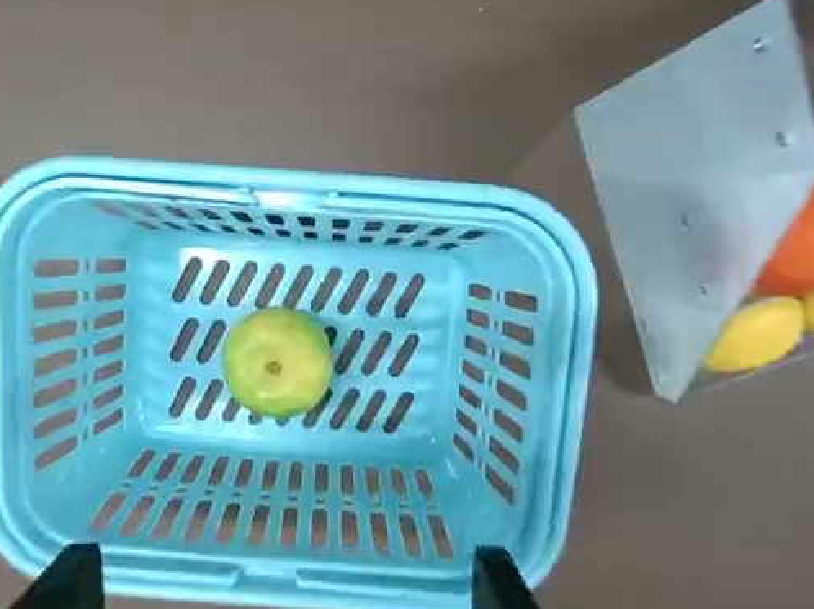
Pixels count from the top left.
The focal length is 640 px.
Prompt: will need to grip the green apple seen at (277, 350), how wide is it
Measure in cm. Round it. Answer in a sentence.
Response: The real-world width of the green apple seen at (277, 350) is close to 8 centimetres.

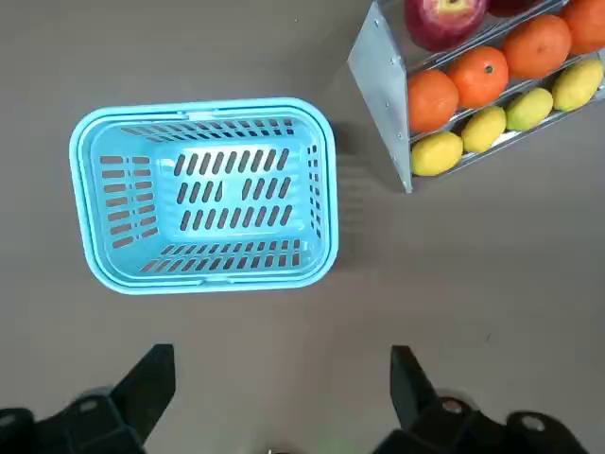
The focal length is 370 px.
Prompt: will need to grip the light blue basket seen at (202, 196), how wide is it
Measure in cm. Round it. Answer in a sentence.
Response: The real-world width of the light blue basket seen at (202, 196) is close to 32 centimetres.

